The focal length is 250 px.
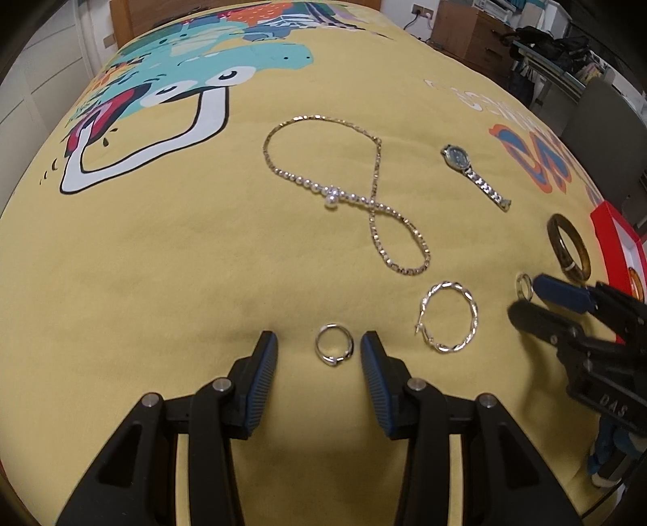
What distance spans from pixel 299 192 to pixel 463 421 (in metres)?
0.143

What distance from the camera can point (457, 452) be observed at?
9.8cm

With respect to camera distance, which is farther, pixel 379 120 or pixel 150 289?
pixel 379 120

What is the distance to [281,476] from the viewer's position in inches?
3.32

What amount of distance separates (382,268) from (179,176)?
6.05 inches

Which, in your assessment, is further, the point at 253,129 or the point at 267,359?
the point at 253,129

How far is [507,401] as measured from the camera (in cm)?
9.8

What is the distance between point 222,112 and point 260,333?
0.669ft

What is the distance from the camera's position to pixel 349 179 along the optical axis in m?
0.152

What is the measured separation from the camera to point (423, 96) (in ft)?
0.750

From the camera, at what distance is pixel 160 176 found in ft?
0.495

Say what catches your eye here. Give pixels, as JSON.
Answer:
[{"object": "twisted silver hoop", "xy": [449, 321]}, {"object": "chain necklace", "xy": [372, 203]}, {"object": "chair", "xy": [599, 117]}, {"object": "small silver ring", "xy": [333, 351]}, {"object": "red box", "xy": [614, 239]}]

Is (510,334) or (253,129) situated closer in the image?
(510,334)

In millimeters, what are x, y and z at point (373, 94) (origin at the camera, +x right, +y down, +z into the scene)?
(56, -191, 212)

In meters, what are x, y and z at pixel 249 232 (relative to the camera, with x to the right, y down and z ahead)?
(-0.040, -0.022, 0.133)

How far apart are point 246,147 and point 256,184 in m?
0.044

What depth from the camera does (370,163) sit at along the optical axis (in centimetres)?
16.0

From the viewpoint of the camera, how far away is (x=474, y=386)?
0.104m
